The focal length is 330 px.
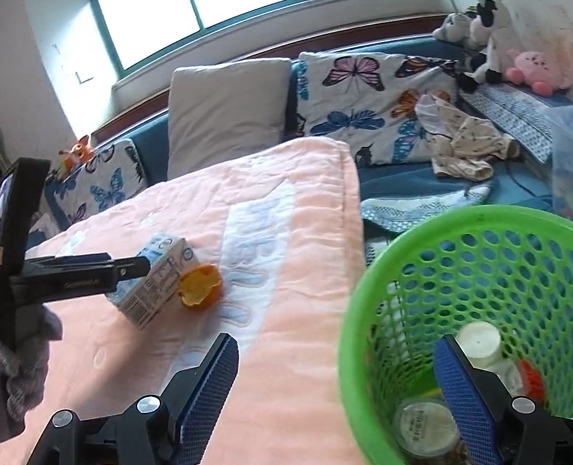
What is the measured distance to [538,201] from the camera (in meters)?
0.63

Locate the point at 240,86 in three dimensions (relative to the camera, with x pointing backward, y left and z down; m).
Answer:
(-1.126, 0.186, -0.546)

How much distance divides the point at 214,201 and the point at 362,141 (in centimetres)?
70.4

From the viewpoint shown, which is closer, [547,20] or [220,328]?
[220,328]

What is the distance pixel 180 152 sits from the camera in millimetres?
1229

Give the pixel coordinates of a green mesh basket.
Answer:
(507,241)

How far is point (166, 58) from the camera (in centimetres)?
174.2

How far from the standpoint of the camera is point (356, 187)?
0.41 m

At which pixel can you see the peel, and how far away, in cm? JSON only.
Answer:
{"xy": [199, 286], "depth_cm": 31.2}

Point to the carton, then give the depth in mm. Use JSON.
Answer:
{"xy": [156, 281], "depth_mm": 325}

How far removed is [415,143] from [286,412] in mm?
943

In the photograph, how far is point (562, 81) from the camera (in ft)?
2.13

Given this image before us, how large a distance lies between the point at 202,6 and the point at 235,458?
2252 mm

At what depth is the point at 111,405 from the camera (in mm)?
248

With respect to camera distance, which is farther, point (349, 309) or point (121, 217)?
point (121, 217)

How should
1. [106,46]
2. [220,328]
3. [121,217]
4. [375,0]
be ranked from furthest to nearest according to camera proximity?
[106,46]
[375,0]
[121,217]
[220,328]

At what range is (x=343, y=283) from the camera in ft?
0.89

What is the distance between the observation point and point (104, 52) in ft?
5.71

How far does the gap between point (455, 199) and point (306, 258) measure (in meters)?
0.60

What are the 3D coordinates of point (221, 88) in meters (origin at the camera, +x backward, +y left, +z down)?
(-1.139, 0.261, -0.544)
